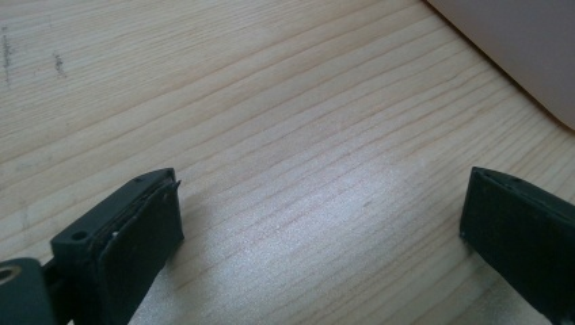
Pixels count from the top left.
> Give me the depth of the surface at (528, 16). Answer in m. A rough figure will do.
I'd say 0.11 metres.
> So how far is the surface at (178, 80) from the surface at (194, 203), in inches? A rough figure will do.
Close to 2 inches.
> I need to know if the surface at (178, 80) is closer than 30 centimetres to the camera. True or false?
True.
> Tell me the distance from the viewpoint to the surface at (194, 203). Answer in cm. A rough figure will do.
11 centimetres, roughly.
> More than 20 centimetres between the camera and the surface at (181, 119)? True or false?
False.
